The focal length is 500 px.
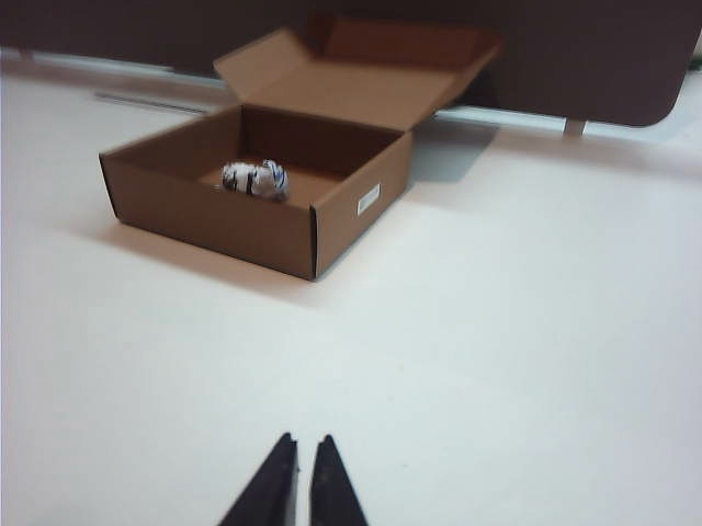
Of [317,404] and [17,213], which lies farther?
[17,213]

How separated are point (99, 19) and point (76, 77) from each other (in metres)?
0.111

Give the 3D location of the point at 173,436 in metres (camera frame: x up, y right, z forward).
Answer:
(-0.089, -0.093, 0.255)

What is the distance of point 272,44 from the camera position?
643mm

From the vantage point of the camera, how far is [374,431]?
0.857 ft

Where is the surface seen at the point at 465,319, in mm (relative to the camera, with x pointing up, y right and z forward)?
(-40, 74, 339)

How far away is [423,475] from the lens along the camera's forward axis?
24.1 cm

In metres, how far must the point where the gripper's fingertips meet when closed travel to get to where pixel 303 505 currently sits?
0.150

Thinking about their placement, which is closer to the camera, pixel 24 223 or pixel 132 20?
pixel 24 223

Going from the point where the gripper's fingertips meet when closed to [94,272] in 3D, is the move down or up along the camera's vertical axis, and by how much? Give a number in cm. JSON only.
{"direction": "up", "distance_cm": 2.9}

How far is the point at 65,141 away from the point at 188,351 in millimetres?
416

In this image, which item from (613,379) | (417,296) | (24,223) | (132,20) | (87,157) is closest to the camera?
(613,379)

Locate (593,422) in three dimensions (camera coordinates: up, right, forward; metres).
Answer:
(-0.087, 0.127, 0.270)

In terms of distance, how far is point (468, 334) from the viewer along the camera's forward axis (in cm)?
32.7

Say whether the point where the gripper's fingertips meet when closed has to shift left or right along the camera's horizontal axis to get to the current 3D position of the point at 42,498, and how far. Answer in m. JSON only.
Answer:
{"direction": "left", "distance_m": 0.133}

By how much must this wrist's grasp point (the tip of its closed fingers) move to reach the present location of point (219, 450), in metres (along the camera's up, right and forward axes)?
(-0.057, -0.059, 0.153)

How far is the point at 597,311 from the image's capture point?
350 millimetres

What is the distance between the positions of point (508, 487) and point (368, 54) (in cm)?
57.9

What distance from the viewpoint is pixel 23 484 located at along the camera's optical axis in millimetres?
230

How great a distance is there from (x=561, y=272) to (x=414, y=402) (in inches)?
7.22

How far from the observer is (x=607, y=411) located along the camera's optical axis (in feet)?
0.908

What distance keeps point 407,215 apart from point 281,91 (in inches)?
9.49

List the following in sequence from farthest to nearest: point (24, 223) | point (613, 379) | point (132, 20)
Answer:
point (132, 20) > point (24, 223) > point (613, 379)

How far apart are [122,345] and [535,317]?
0.270m

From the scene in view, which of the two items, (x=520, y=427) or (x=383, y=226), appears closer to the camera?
(x=520, y=427)

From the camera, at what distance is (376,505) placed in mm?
228

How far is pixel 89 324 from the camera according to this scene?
32.4cm
